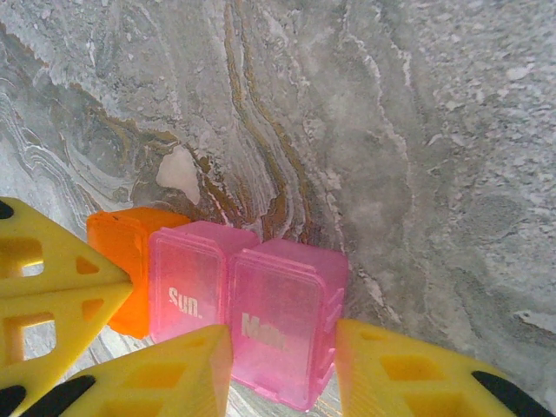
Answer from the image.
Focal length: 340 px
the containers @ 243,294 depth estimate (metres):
0.088
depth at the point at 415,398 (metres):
0.058
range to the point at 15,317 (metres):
0.077
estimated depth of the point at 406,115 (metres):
0.085
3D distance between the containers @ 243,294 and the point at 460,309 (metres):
0.056
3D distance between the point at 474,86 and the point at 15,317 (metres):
0.118
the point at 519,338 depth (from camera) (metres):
0.081
